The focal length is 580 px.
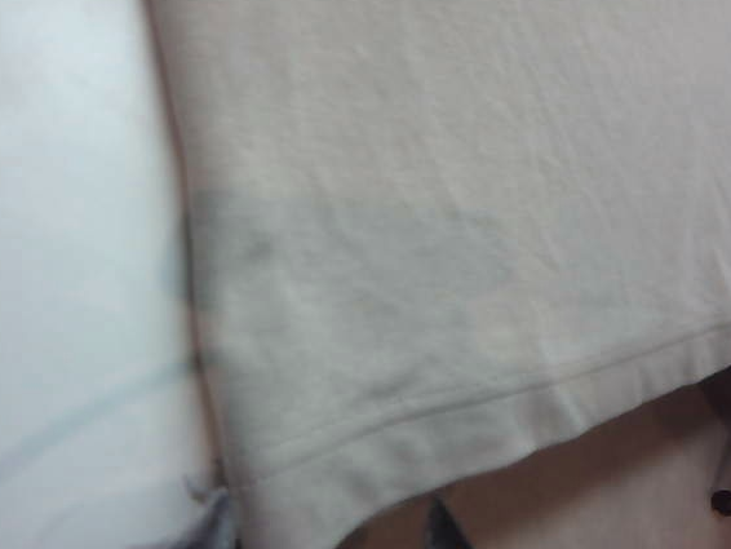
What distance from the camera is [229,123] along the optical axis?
139 millimetres

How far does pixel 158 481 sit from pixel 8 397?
3.2 centimetres

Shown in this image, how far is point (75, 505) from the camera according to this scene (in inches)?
4.36

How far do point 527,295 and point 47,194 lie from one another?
0.142 meters

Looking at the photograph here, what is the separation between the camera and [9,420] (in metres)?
0.107

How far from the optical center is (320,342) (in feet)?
0.478

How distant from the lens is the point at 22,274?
111 millimetres

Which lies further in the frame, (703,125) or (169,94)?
(703,125)

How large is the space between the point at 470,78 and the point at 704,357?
6.37 inches

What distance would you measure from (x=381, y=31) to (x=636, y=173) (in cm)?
13.5

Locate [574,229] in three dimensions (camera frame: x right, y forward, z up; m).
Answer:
(0.077, 0.214, 0.017)

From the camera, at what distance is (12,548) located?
104mm

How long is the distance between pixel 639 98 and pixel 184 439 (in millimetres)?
234

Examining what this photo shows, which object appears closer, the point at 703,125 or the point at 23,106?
the point at 23,106

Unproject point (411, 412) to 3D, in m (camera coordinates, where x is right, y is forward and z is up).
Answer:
(0.012, 0.158, -0.037)

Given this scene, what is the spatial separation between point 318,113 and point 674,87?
205 millimetres

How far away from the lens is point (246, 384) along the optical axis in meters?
0.133

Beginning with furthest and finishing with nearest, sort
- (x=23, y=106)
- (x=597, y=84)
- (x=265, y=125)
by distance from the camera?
(x=597, y=84) → (x=265, y=125) → (x=23, y=106)

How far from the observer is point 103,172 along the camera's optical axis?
122 mm

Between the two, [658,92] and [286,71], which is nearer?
[286,71]

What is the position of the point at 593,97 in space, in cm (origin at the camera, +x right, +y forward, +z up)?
(9.1, 23.4, 7.1)

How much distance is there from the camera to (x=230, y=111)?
0.460 ft

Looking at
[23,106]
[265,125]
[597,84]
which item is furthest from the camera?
[597,84]
